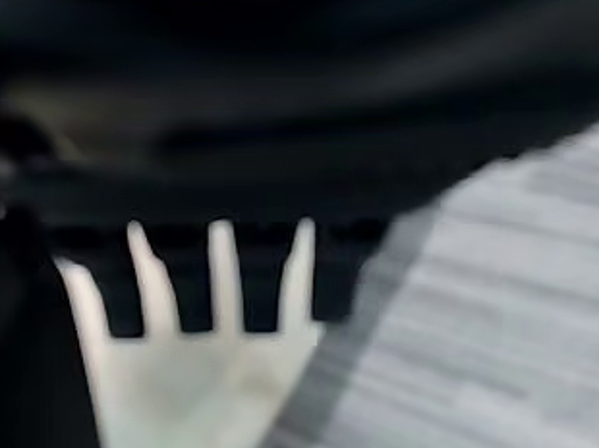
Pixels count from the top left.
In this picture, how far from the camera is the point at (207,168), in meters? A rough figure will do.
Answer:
around 0.07 meters
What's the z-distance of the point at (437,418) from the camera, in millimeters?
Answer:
around 562 millimeters
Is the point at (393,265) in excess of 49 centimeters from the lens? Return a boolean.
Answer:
true
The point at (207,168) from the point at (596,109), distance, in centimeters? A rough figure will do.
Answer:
around 5 centimeters
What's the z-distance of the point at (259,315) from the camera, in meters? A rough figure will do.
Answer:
around 0.13 meters
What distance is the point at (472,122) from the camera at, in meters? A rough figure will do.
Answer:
around 0.07 meters
